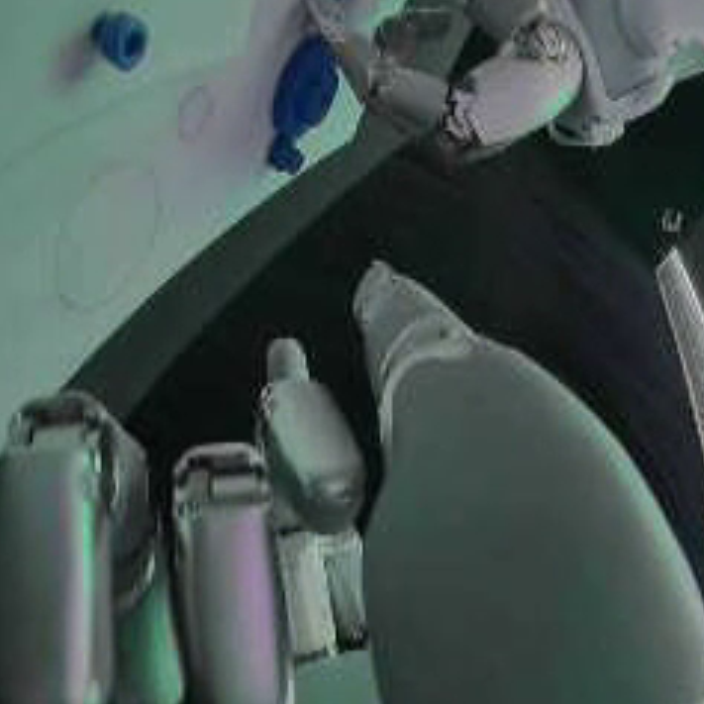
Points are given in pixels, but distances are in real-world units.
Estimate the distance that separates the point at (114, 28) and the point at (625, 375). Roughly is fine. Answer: Approximately 74 inches.
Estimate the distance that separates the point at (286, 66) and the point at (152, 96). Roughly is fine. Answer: Approximately 4 inches.
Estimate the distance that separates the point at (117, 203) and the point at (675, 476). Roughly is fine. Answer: Approximately 75 inches.
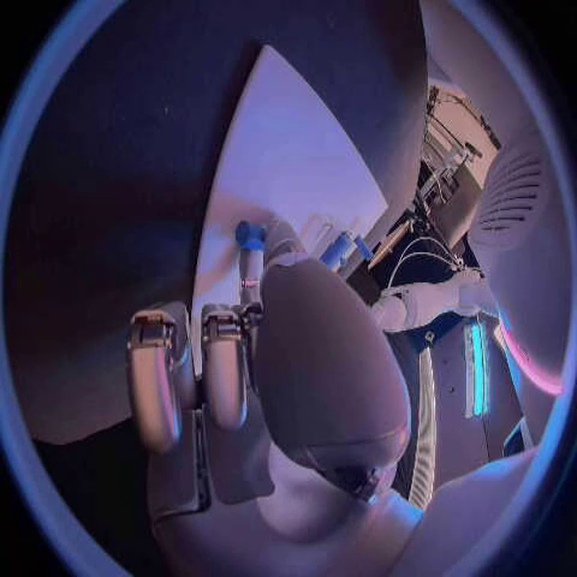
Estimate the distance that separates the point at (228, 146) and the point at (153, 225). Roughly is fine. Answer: Approximately 2 inches.
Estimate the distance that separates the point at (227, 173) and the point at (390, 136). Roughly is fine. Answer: Approximately 7 inches.
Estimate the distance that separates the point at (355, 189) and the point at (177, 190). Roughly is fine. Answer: Approximately 7 inches.
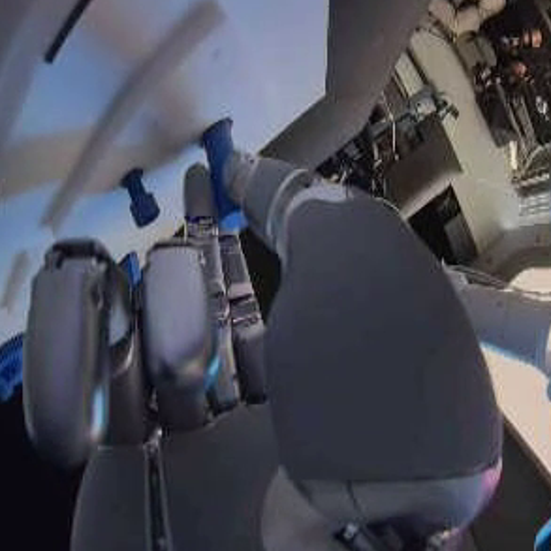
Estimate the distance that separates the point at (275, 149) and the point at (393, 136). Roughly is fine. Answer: Approximately 49 inches.
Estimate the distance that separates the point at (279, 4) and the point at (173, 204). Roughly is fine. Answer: Approximately 5 inches.
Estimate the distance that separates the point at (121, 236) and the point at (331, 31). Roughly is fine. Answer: Approximately 7 inches.
